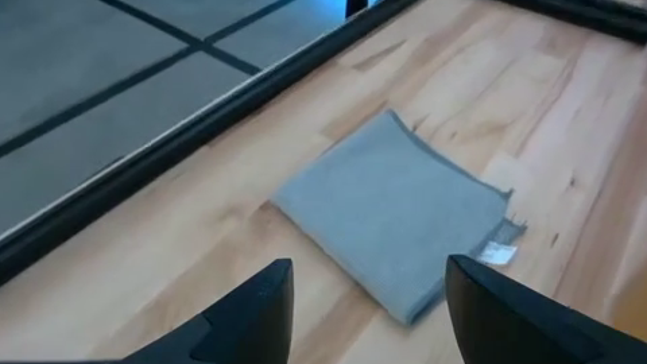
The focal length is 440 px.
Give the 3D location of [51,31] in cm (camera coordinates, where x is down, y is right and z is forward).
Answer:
(-80.5, -145.8, 237.2)

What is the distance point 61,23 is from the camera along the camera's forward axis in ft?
7.99

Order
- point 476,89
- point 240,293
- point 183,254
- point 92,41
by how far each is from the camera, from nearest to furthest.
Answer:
point 240,293, point 183,254, point 476,89, point 92,41

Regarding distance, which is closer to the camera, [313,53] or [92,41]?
[313,53]

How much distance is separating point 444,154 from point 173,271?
27.2cm

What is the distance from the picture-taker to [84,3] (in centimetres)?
261.2

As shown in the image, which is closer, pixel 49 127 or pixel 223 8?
pixel 49 127

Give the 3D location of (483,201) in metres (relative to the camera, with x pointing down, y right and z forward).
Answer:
(0.017, 0.136, 0.370)

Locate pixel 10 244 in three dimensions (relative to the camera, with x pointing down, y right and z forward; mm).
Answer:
(48, -239, 330)

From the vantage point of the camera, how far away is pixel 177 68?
2154mm

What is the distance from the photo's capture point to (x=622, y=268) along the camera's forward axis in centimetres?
34.2

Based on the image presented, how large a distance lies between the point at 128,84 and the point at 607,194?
81.68 inches

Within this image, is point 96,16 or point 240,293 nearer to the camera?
point 240,293

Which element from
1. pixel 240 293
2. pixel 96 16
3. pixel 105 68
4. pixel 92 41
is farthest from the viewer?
pixel 96 16

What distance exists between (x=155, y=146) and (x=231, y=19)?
7.615 ft

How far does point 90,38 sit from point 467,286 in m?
2.69

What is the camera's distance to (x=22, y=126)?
1.82 m

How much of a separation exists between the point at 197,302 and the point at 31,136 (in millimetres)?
1837

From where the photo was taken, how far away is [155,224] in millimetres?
364

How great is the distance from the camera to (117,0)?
2.65m

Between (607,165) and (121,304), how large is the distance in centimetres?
45.4

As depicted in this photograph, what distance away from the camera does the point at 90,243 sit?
13.75 inches

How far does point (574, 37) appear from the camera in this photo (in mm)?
608
